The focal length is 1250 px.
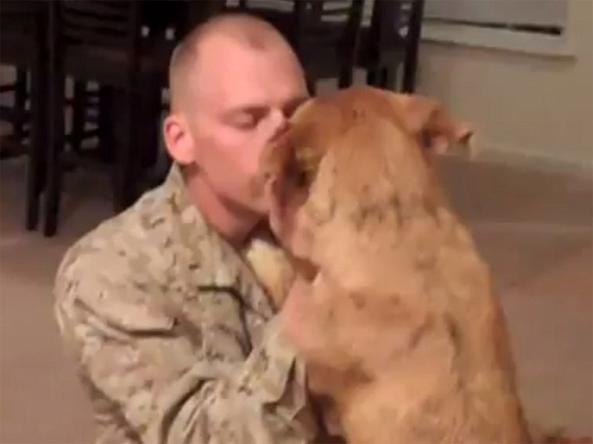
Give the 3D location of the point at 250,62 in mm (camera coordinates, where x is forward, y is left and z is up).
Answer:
(1429, 53, 183)

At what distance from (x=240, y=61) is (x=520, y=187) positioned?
3.48 m

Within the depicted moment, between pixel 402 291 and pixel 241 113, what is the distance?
30 cm

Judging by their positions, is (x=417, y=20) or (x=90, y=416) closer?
(x=90, y=416)

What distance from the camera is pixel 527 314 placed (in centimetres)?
325

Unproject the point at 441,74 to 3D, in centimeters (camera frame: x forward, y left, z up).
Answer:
(551, -64, 65)

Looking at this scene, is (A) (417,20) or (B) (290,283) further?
(A) (417,20)

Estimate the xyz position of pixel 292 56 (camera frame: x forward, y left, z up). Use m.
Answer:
(1.47, 0.01, 0.19)

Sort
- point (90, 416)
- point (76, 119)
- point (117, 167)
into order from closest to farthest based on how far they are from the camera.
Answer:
point (90, 416)
point (117, 167)
point (76, 119)

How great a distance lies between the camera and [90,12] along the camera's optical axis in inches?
140

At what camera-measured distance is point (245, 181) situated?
1414 mm

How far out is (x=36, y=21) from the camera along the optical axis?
378cm

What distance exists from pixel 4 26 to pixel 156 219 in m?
2.61

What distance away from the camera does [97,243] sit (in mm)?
1465

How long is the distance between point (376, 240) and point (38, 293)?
6.74ft

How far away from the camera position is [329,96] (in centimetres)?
130

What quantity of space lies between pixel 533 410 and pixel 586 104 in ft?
9.36

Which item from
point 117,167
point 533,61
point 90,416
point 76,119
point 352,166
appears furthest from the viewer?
point 533,61

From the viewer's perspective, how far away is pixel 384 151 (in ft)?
4.14

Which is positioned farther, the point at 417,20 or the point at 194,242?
the point at 417,20

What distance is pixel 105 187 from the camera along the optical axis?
4289mm

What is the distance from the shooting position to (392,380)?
1.24 m

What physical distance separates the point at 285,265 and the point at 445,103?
4.14 metres
